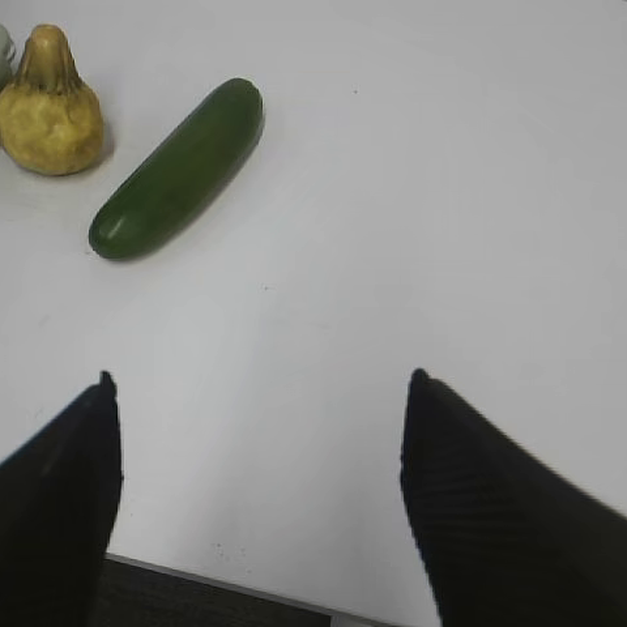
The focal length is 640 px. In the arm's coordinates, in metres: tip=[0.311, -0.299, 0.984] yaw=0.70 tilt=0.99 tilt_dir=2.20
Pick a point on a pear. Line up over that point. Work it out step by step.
Pear: pixel (48, 105)
Going straight down, the gripper lands at: (207, 590)
Error right in the image ~ -0.109 m
Error up in the image ~ 0.267 m
Image right, in the arm's axes = (cos(yaw), sin(yaw)) = (cos(0.70), sin(0.70)) = (0.765, 0.644)
Image up, in the arm's axes = (-sin(yaw), cos(yaw)) = (-0.644, 0.765)
Move = error right * image right + error up * image up = -0.109 * (0.765, 0.644) + 0.267 * (-0.644, 0.765) = (-0.255, 0.134) m
Target = tip + move = (0.311, -0.299) + (-0.255, 0.134) = (0.056, -0.165) m
Length of the move = sqrt((-0.255)**2 + 0.134**2) = 0.288 m
Lined up already (within 0.02 m)? 0.288 >= 0.02, so no
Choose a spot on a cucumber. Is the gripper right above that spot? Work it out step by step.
Cucumber: pixel (176, 166)
Going straight down, the gripper lands at: (207, 590)
Error right in the image ~ -0.029 m
Error up in the image ~ 0.240 m
Image right, in the arm's axes = (cos(yaw), sin(yaw)) = (cos(0.70), sin(0.70)) = (0.765, 0.644)
Image up, in the arm's axes = (-sin(yaw), cos(yaw)) = (-0.644, 0.765)
Move = error right * image right + error up * image up = -0.029 * (0.765, 0.644) + 0.240 * (-0.644, 0.765) = (-0.177, 0.165) m
Target = tip + move = (0.311, -0.299) + (-0.177, 0.165) = (0.134, -0.134) m
Length of the move = sqrt((-0.177)**2 + 0.165**2) = 0.242 m
Lined up (within 0.02 m)? 0.242 >= 0.02, so no
